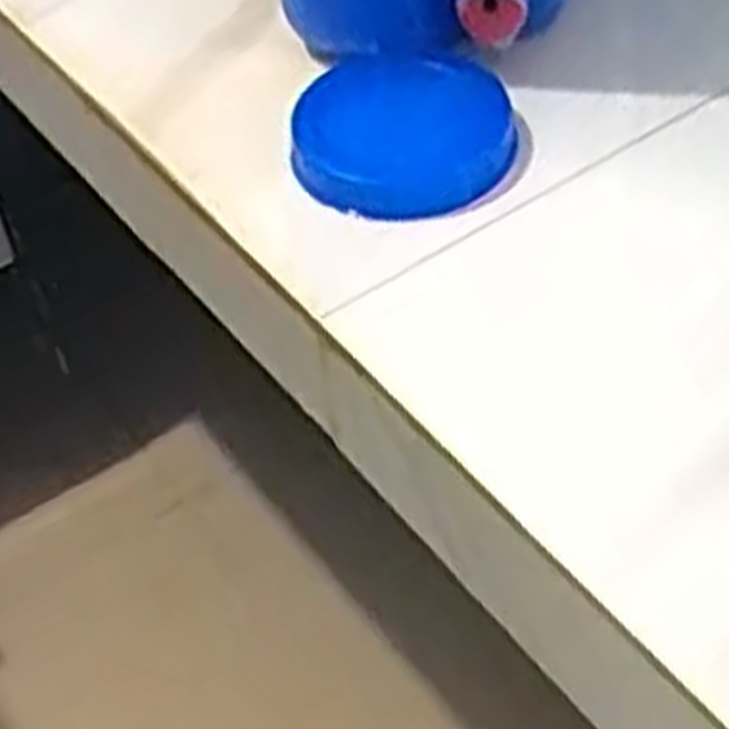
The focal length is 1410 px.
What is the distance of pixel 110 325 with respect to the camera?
5.189ft

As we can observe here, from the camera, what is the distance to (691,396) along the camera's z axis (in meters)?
0.628

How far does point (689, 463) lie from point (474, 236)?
0.179m

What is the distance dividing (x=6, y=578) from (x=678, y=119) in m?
1.142

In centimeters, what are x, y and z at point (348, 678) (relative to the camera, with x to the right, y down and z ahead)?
(-1.9, 37.6, 172.0)

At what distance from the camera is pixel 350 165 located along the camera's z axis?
0.748m

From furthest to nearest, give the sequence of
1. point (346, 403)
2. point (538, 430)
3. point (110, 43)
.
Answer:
point (110, 43) > point (346, 403) > point (538, 430)

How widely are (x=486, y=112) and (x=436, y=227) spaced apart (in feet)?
0.251

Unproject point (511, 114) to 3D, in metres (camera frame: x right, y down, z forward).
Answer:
(0.080, -0.136, 0.758)

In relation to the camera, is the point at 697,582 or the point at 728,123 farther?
the point at 728,123

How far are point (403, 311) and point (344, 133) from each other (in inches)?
5.26

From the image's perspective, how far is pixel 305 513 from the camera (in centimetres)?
171.7

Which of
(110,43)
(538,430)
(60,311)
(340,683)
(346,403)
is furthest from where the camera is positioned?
(340,683)

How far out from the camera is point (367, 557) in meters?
1.711

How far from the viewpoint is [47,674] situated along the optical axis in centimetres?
169.5

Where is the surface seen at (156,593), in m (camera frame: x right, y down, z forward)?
(-0.250, 0.275, 1.723)

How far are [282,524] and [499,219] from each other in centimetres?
105.3

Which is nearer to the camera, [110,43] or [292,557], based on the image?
[110,43]

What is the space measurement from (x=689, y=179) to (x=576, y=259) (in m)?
0.090

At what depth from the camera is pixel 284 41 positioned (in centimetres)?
83.5

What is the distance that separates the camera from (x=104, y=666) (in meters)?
1.709

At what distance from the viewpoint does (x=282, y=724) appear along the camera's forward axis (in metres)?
1.727
